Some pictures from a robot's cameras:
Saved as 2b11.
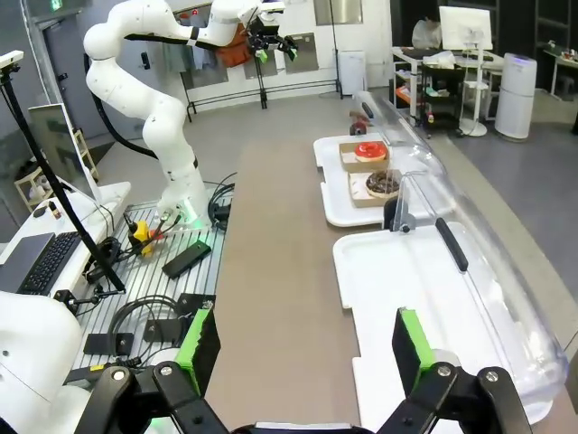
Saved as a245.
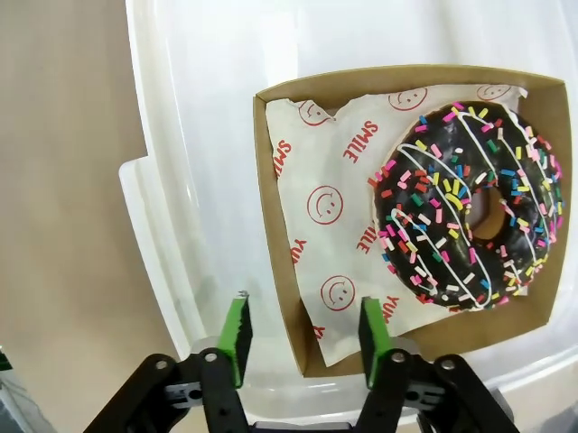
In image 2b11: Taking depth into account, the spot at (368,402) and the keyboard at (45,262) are 106.5 cm apart.
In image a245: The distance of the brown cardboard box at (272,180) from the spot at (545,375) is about 22.2 cm.
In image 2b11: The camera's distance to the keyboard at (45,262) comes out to 88.3 cm.
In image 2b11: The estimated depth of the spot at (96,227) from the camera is 102.1 cm.
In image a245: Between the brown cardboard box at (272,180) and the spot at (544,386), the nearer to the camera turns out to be the brown cardboard box at (272,180).
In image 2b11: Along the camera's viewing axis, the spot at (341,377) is 46.8 cm out.
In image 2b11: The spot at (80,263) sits 88.4 cm from the camera.
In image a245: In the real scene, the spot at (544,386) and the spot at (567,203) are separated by 19.1 cm, point to point.
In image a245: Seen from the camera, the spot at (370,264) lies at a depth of 15.5 cm.
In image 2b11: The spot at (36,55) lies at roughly 287.9 cm from the camera.
